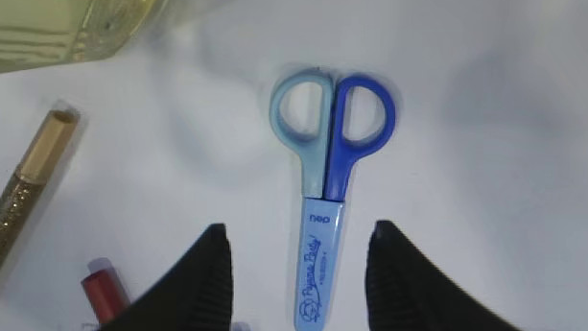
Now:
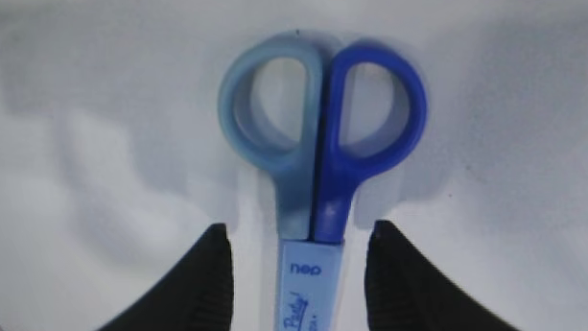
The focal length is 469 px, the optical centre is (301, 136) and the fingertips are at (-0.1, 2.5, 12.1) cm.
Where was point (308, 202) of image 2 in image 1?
[322, 174]
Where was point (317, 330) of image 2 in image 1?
[327, 264]
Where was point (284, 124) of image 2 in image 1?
[308, 124]
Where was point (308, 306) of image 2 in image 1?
[320, 245]
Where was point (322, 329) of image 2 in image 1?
[330, 263]
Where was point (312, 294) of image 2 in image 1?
[323, 236]
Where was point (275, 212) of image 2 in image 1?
[300, 182]
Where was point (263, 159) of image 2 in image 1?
[295, 144]
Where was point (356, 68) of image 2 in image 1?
[353, 89]
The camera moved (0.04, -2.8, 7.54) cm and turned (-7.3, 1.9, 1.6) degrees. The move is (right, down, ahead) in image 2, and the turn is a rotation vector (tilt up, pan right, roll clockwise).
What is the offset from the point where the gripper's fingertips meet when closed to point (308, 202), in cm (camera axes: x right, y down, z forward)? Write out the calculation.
Match in image 1: (322, 174)
Lens distortion: small
Corrected for the turn = (322, 174) rotated by (7.3, -1.9, -1.6) degrees = (307, 114)
Parallax in y = 114 − 202 = -88 px
Pixels from centre = 114 − 136 = -22 px
Depth = (focal length × move down − pixels from centre × move ahead) / parallax = (469 × (-2.8) − (-22) × 7.54) / (-88) = (-1313.2 − (-165.88)) / (-88) = -1147.32 / (-88) = 13.0 cm
Right of the camera = (x − centre x) × depth / focal length = (308 − 301) × 13.0 / 469 = 0.2 cm
Down from the camera = (y − centre y) × depth / focal length = (202 − 136) × 13.0 / 469 = 1.8 cm
From the fingertips = (right, down, depth) − fingertips = (0.2, 1.8, 13.0) − (-0.1, 2.5, 12.1) = (0.3, -0.7, 0.9) cm
If I closed now, would that point be between the fingertips? maybe
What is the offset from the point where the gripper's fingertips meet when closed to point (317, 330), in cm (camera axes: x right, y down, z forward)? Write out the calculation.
Match in image 1: (327, 264)
Lens distortion: small
Corrected for the turn = (327, 264) rotated by (7.3, -1.9, -1.6) degrees = (314, 201)
Parallax in y = 201 − 330 = -129 px
Pixels from centre = 201 − 136 = 65 px
Depth = (focal length × move down − pixels from centre × move ahead) / parallax = (469 × (-2.8) − 65 × 7.54) / (-129) = (-1313.2 − 490.1) / (-129) = -1803.3 / (-129) = 14.0 cm
Right of the camera = (x − centre x) × depth / focal length = (317 − 301) × 14.0 / 469 = 0.5 cm
Down from the camera = (y − centre y) × depth / focal length = (330 − 136) × 14.0 / 469 = 5.8 cm
From the fingertips = (right, down, depth) − fingertips = (0.5, 5.8, 14.0) − (-0.1, 2.5, 12.1) = (0.6, 3.3, 1.9) cm
If I closed now, would that point be between the fingertips? no
